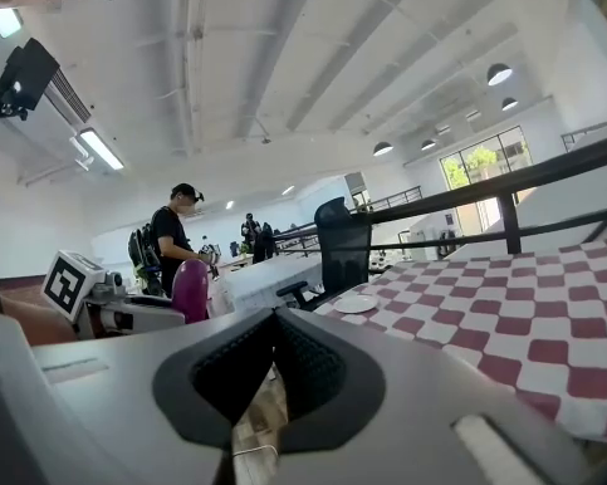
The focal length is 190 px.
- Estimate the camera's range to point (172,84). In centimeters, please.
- 174.9 centimeters.
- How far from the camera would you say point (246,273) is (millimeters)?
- 1966 millimeters.
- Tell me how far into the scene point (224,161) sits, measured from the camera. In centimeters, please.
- 395.9 centimeters.
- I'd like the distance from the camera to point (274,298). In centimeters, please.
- 135.7 centimeters.
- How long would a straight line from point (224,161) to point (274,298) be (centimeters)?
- 384.7 centimeters.
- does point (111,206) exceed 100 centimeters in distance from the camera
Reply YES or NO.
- YES.
